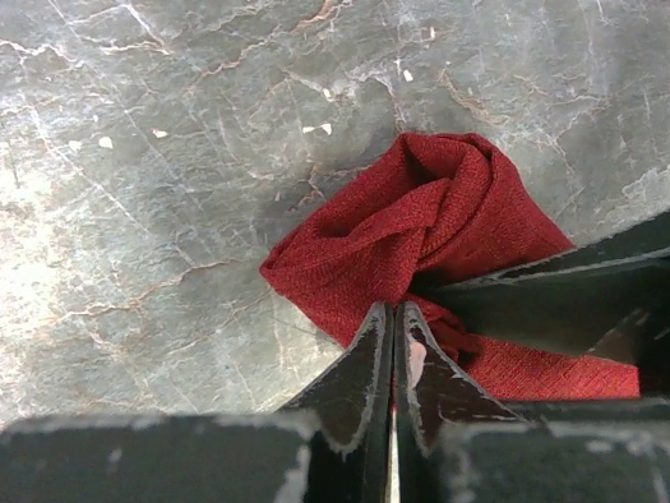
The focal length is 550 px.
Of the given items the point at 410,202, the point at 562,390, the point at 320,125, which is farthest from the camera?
the point at 562,390

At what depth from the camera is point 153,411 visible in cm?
17.3

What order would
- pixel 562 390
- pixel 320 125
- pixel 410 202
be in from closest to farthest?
pixel 410 202 → pixel 320 125 → pixel 562 390

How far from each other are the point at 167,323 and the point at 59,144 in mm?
56

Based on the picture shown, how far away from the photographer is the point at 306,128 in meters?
0.168

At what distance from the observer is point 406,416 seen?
76mm

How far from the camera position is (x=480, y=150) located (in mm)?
153

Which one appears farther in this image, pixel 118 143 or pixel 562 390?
pixel 562 390

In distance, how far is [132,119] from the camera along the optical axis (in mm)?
154

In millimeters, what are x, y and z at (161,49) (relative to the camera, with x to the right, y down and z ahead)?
(-45, -54, 152)

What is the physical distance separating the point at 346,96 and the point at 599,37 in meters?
0.101

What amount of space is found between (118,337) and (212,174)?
0.054 meters

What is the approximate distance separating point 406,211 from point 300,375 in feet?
0.240

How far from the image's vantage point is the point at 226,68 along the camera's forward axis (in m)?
0.158

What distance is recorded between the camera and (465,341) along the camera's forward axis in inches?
6.97

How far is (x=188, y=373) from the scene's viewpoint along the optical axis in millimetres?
174

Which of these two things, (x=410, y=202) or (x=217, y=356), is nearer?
(x=410, y=202)

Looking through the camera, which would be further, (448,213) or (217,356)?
(217,356)

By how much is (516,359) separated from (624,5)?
137 millimetres

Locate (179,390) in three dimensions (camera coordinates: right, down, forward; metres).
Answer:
(-0.046, 0.042, 0.174)

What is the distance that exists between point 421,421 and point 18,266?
0.410ft

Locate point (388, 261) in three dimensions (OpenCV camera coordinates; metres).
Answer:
(0.014, 0.003, 0.145)

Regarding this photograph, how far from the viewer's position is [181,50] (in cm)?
15.3
